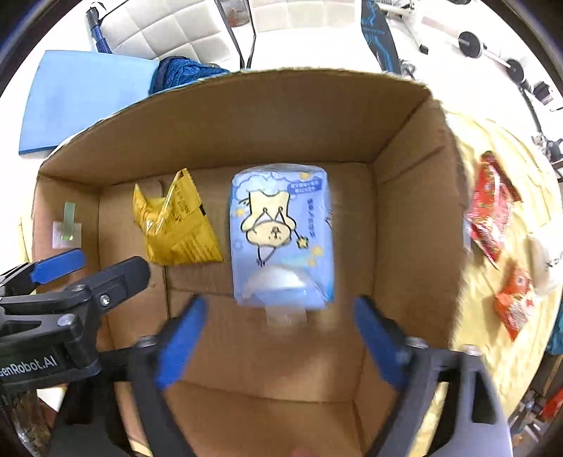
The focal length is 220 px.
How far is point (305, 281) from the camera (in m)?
0.14
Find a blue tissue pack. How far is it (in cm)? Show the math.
Pixel: (280, 219)
Edge pixels: (277, 164), (284, 306)
Size in pixels = sqrt((284 - 277)^2 + (306 - 164)^2) = 142 px
Physical size ≈ 9.5 cm
Distance from the camera = focal length * physical size / size in pixels = 220 * 9.5 / 142 = 14.7 cm
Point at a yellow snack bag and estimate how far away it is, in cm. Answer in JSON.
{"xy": [176, 229], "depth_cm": 14.7}
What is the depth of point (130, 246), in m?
0.20
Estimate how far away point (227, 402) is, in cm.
17.5
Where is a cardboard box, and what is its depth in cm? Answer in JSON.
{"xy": [259, 391], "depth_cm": 18.1}
